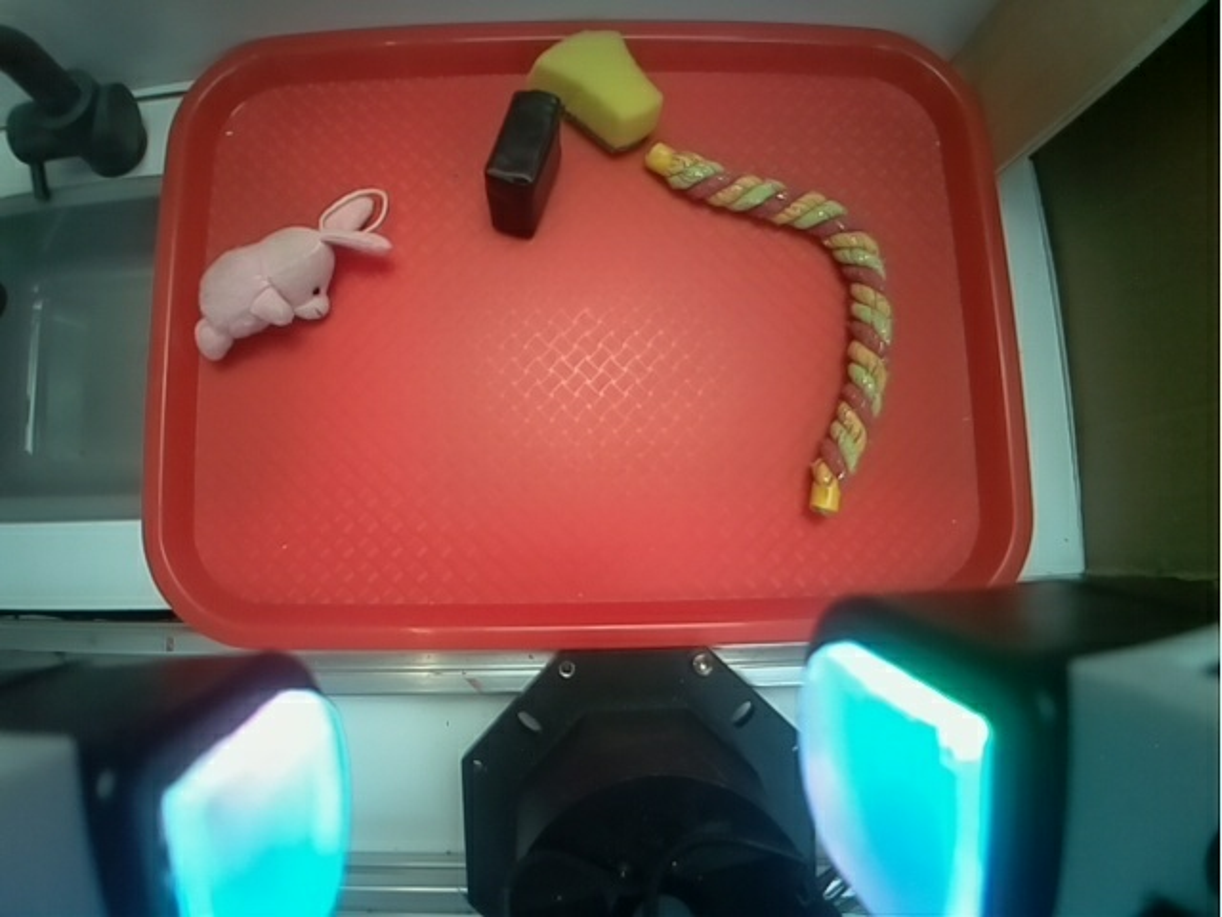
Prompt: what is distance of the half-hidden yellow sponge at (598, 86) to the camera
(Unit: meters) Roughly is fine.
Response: It's 0.28 meters away.

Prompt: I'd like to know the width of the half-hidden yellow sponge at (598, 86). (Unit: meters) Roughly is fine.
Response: 0.04 meters or so.

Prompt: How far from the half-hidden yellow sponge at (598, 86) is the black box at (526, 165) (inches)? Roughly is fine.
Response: ~2 inches

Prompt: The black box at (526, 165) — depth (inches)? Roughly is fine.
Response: Maybe 10 inches.

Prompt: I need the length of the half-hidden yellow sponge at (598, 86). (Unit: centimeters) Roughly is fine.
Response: Around 6 centimeters, longest side.

